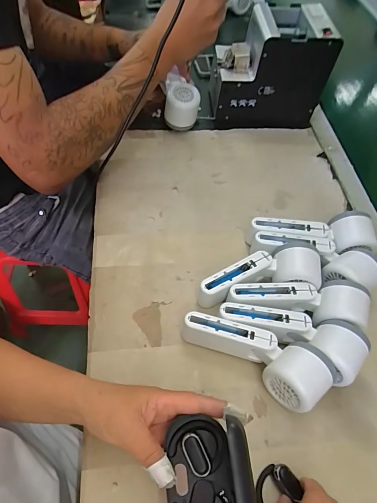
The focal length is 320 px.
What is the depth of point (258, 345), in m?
0.339
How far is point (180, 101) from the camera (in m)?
0.552
